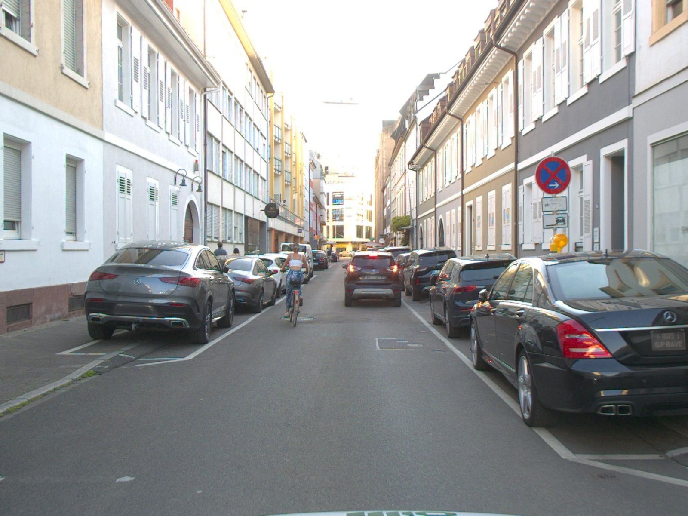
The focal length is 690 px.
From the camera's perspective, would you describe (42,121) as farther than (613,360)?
Yes

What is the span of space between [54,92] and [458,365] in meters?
9.86

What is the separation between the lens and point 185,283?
1156 centimetres

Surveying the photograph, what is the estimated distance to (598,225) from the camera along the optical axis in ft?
50.8

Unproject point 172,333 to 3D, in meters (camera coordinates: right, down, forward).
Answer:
(-3.04, 1.28, 12.37)

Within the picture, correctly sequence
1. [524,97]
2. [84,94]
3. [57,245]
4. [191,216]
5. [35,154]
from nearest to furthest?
[35,154], [57,245], [84,94], [524,97], [191,216]

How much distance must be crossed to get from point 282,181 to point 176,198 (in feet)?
132

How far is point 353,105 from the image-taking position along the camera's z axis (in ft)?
85.2

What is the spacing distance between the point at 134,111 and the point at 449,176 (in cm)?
2226

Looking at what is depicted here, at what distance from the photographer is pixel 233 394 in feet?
25.9

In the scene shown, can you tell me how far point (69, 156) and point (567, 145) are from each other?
11.8 meters

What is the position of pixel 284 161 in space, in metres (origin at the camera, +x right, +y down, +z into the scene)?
(-5.44, -8.41, 63.65)

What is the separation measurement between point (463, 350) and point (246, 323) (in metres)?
6.52

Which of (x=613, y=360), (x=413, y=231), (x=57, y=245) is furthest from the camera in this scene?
(x=413, y=231)

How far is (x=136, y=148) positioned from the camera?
765 inches

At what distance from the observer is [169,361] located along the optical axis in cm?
1039

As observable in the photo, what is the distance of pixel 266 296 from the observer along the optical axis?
19572 millimetres

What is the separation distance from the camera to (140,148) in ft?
65.5

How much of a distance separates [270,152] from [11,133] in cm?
4252

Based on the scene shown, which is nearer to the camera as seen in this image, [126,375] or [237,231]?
[126,375]

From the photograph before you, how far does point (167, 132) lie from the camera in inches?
901

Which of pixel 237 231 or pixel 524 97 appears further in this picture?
pixel 237 231

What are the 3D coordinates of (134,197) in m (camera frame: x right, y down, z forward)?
(-5.79, -1.59, 19.38)
